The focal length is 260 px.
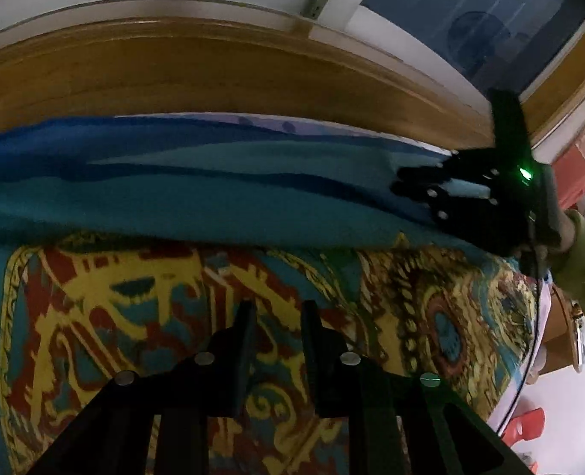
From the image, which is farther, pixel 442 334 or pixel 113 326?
pixel 442 334

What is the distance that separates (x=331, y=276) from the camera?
162 mm

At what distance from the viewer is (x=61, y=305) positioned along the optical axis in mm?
87

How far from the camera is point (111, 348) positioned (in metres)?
0.094

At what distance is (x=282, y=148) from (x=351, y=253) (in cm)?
9.0

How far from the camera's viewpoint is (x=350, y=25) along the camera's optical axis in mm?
249

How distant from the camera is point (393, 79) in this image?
247 millimetres

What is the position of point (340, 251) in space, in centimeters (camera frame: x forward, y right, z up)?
(17.4, 3.2, -0.9)

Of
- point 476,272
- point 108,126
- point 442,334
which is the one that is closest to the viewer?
point 108,126

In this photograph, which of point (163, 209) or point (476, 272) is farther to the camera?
point (476, 272)

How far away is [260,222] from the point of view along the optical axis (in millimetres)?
149

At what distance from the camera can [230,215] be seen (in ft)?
0.465

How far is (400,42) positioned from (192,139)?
353 millimetres

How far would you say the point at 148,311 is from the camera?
108 mm

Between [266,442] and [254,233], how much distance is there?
4.48 inches

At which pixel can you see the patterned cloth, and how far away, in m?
(212,295), 0.124 m

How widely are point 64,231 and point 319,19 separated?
32.0 centimetres

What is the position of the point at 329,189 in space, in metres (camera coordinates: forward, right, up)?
(0.184, 0.026, 0.034)
